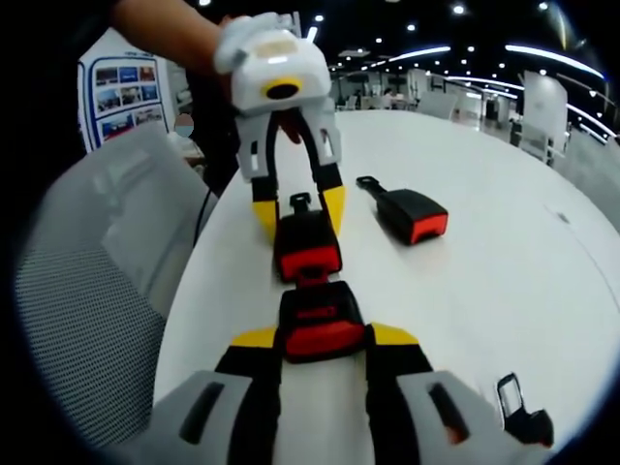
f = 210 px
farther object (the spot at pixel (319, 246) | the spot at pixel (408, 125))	the spot at pixel (408, 125)
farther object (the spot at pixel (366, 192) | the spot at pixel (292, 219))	the spot at pixel (366, 192)
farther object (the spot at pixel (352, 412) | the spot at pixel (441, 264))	the spot at pixel (441, 264)
